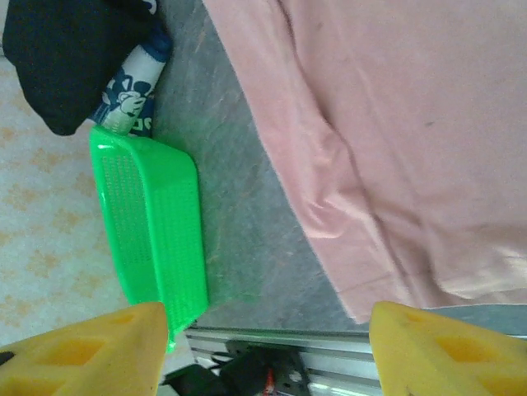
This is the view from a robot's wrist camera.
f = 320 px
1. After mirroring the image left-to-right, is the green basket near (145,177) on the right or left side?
Right.
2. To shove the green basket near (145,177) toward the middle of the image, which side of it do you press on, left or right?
Left.
